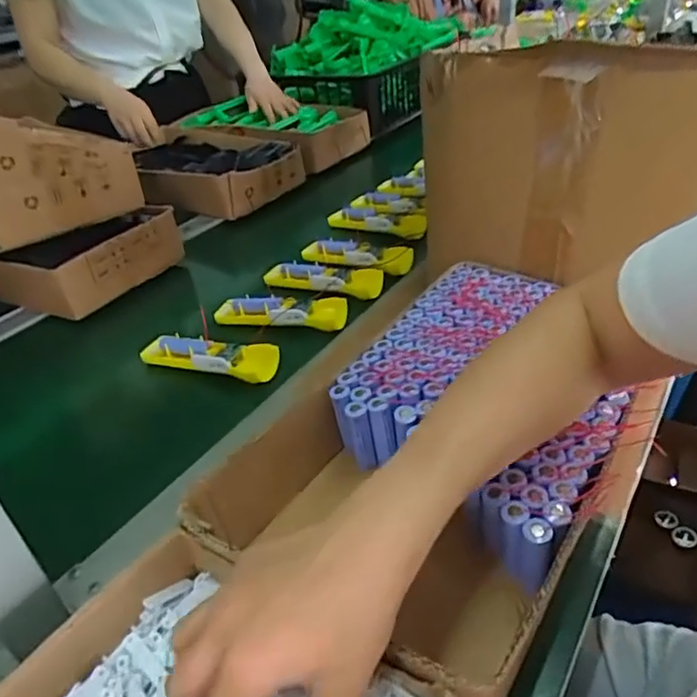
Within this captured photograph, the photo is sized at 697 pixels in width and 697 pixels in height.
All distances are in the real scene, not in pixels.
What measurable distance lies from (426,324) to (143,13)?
88.5 cm

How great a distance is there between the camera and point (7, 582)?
36.5 centimetres

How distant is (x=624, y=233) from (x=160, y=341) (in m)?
0.50

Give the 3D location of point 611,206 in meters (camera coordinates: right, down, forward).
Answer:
(0.244, -0.131, 0.545)

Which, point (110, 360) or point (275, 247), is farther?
point (275, 247)

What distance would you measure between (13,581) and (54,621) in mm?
50

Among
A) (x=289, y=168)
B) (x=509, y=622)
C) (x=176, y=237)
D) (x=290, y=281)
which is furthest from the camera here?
(x=289, y=168)

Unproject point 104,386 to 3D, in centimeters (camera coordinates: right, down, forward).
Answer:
(-29.3, 4.6, 70.5)

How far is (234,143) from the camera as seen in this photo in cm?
107.9

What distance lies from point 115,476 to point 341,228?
1.582ft

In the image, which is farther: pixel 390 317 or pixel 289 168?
pixel 289 168

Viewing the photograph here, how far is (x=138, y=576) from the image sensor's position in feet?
1.23

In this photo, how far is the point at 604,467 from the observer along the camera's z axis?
0.40m

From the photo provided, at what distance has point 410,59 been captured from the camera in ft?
4.17

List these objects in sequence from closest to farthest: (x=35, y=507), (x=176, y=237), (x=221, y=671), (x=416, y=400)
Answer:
(x=221, y=671), (x=416, y=400), (x=35, y=507), (x=176, y=237)

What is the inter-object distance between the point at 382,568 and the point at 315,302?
0.45 m

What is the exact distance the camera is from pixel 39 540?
65.4 centimetres

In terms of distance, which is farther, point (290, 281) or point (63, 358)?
point (290, 281)

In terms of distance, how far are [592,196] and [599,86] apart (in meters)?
0.10

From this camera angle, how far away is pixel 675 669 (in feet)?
1.55

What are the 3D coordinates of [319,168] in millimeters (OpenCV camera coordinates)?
(-55, -333, 1091)

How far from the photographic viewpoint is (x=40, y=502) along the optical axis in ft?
2.17

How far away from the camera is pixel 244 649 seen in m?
0.27
